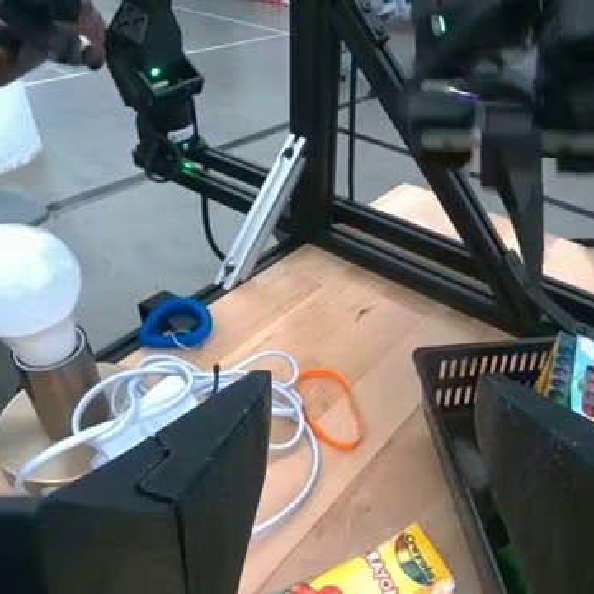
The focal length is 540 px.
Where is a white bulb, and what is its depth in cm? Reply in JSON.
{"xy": [14, 269], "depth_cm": 25.3}
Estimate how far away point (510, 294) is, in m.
0.425
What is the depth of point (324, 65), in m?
0.432
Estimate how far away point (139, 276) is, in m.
1.881
